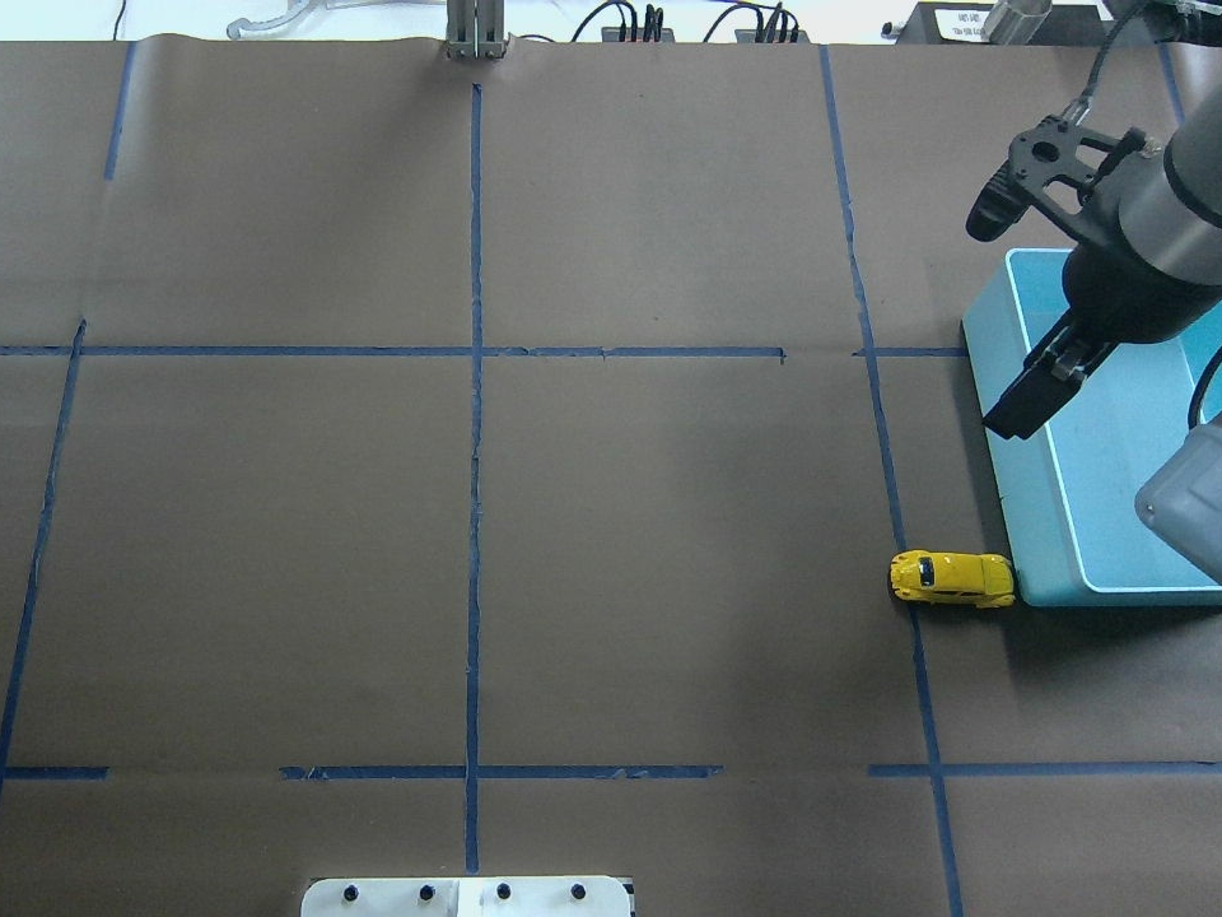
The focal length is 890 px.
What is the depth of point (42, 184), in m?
0.971
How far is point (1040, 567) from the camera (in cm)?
77.8
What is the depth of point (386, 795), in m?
0.750
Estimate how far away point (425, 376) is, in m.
0.890
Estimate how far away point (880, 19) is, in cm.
118.9
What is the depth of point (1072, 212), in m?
0.479
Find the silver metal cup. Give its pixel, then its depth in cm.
(1007, 22), 107.6 cm
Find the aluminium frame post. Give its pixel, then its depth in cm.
(475, 29), 99.2 cm
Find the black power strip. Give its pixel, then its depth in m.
(653, 29), 1.123 m
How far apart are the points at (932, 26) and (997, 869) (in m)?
0.956
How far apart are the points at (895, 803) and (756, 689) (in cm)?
14.2
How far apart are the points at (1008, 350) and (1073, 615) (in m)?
0.247
